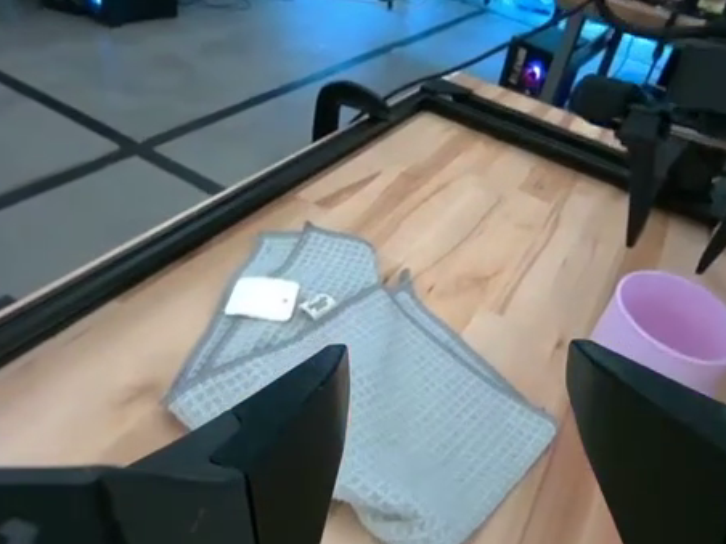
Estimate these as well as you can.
Checking pixel (106, 90) against pixel (203, 357), the one with less depth is pixel (203, 357).
From the lens, pixel (103, 21) is about 324 centimeters away.
Between pixel (524, 392) and pixel (264, 392), the nearer to the camera turns out to be pixel (264, 392).
Pixel (428, 334) has a depth from the camera of 41 centimeters.
The range from the camera to pixel (484, 435) is 34 centimeters.
